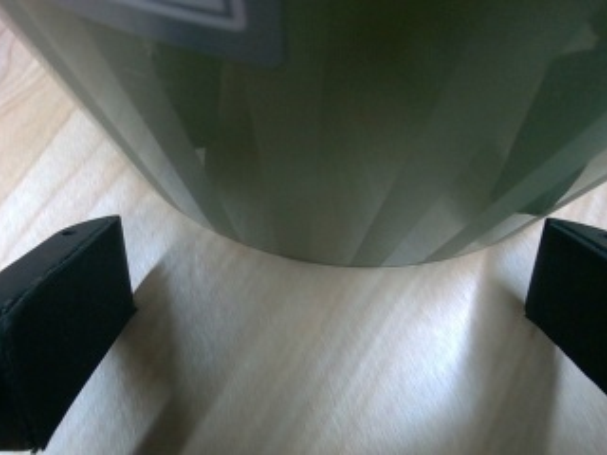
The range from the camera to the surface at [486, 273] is 0.101 m.
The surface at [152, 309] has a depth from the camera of 0.095 m.
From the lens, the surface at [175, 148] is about 0.067 m away.
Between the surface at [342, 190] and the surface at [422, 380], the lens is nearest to the surface at [342, 190].
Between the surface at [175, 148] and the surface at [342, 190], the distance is 0.028 m.
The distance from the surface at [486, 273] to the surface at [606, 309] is 0.032 m.
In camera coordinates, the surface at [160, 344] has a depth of 0.092 m.
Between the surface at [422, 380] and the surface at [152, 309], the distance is 0.063 m.
